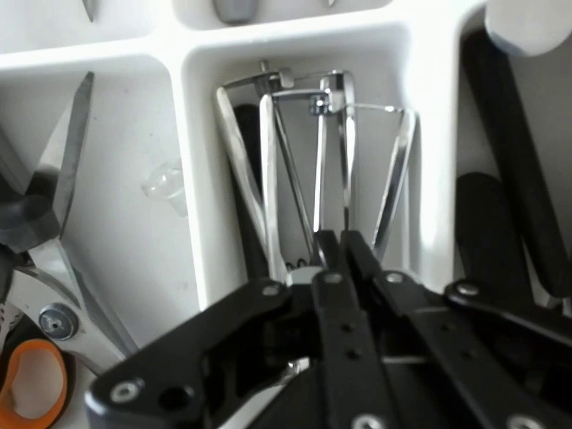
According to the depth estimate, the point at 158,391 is 8 cm from the camera.
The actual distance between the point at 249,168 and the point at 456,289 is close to 10 cm.
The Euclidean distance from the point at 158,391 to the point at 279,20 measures 16 cm.
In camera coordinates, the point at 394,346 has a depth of 12 cm.
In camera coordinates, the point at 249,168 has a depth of 19 cm.
